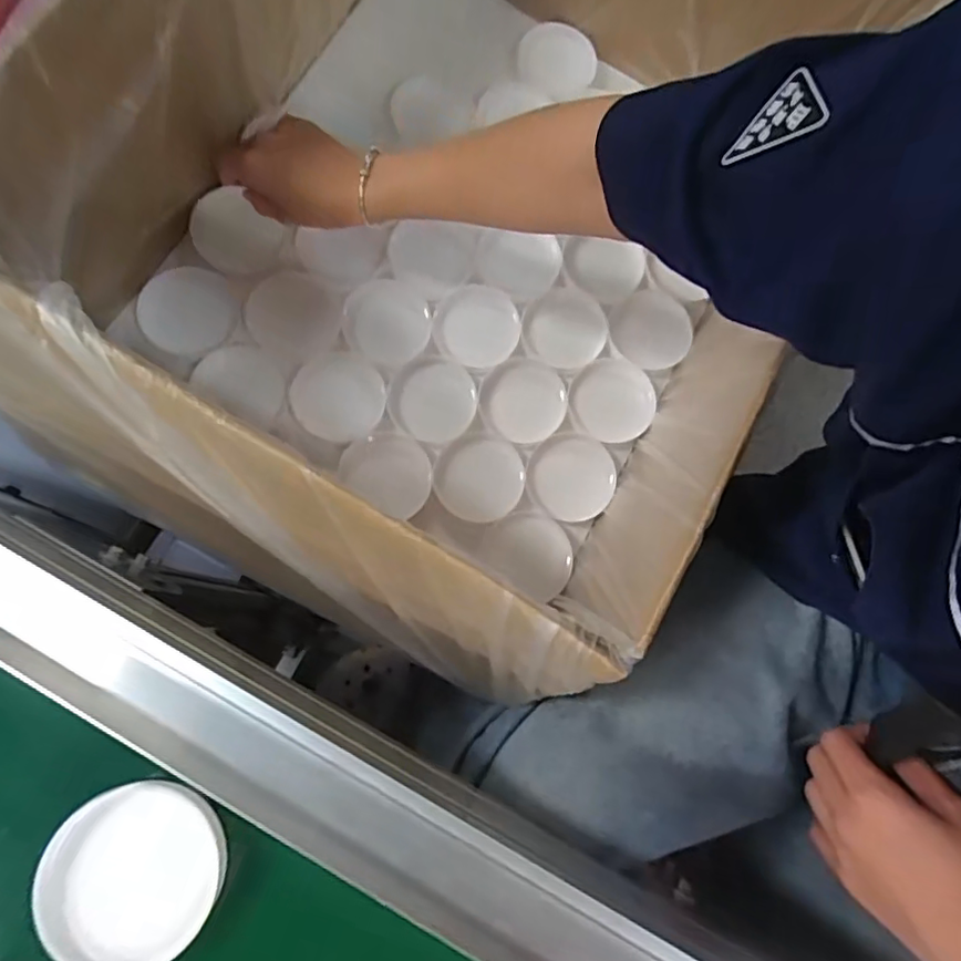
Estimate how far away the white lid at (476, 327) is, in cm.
56.2
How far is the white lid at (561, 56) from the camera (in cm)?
61.1
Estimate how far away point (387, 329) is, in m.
0.552
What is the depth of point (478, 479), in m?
0.535
